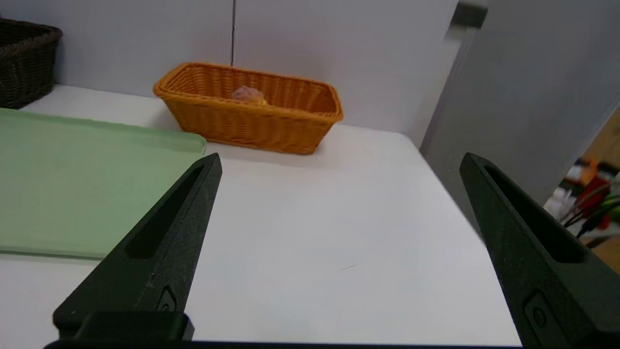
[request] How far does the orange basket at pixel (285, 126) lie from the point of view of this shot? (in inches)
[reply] 19.5 in.
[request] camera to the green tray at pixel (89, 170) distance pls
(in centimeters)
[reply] I'd say 40.1 cm.
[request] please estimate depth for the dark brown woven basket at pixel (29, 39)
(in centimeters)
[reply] Estimated at 48.5 cm.
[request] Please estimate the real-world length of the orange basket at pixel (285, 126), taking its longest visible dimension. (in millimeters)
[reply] It's about 267 mm long.
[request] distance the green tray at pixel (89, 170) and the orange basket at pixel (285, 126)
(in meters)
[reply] roughly 0.271 m
